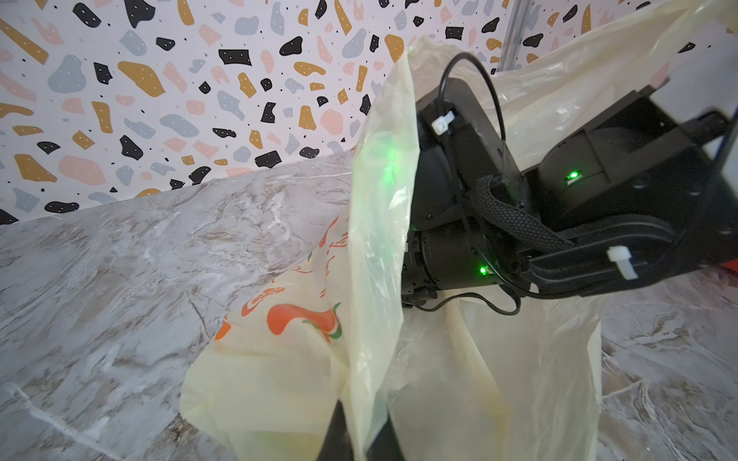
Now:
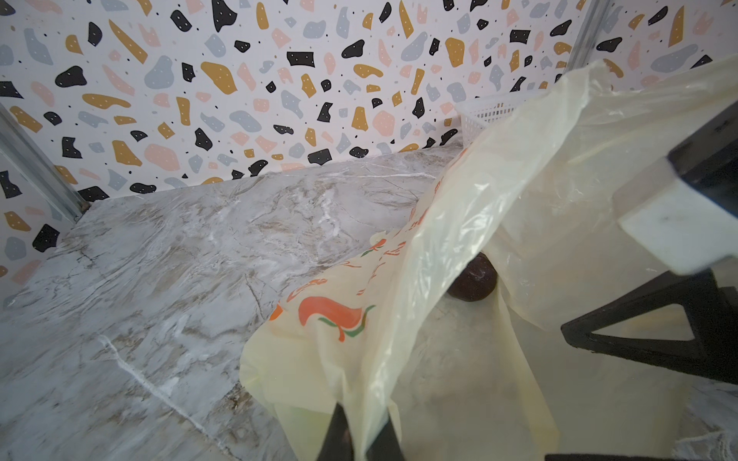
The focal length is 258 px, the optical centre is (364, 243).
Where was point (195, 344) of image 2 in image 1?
[129, 376]
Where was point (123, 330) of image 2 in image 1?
[38, 373]
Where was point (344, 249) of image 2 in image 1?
[295, 253]
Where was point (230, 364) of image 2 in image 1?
[171, 392]
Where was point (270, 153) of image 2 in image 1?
[212, 158]
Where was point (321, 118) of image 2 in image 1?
[264, 118]
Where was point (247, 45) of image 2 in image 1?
[171, 42]
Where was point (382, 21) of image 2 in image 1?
[318, 17]
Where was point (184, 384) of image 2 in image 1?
[116, 423]
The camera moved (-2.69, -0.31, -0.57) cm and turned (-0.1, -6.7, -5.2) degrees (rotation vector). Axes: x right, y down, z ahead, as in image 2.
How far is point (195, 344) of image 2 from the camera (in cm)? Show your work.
In image 1: (129, 376)
Lens distortion: small, but non-square pixels can throw off triangulation
Depth by eye ≈ 31.0 cm
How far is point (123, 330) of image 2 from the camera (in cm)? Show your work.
In image 1: (38, 373)
Lens distortion: small, but non-square pixels can throw off triangulation
Depth by eye ≈ 32.7 cm
